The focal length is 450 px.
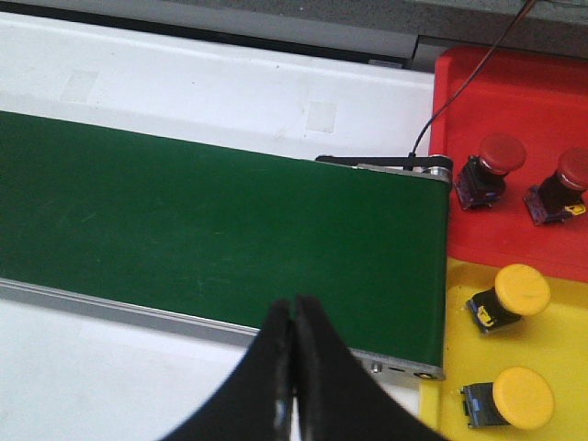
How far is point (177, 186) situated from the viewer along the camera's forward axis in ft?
1.208

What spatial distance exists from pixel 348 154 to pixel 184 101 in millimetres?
194

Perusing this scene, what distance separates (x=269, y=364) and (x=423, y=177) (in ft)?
1.030

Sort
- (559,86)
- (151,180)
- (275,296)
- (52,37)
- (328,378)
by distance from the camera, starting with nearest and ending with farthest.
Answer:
(328,378), (275,296), (151,180), (559,86), (52,37)

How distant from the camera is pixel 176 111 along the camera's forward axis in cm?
50.1

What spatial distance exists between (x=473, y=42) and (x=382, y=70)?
9.9 cm

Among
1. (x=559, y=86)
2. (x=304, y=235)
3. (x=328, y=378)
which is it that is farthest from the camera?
(x=559, y=86)

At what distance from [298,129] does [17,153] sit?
26.2cm

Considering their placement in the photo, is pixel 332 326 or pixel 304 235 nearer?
pixel 332 326

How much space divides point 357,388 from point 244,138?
1.399 feet

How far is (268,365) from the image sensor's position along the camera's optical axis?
0.265 feet

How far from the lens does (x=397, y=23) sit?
468mm

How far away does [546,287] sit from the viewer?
0.319 m

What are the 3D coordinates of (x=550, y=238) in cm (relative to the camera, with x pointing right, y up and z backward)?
(23.6, -2.6, -41.6)

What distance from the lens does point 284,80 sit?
521 mm

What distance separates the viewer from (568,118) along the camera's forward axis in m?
0.484

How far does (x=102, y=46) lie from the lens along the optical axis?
552 mm

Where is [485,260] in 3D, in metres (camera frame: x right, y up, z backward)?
(0.160, -0.042, -0.376)

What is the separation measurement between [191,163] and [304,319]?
301 millimetres

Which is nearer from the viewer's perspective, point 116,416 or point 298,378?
point 298,378

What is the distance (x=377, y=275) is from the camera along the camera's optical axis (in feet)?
1.086

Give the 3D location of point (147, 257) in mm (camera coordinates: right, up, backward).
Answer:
(-107, -36, -339)

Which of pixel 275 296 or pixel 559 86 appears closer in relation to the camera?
pixel 275 296
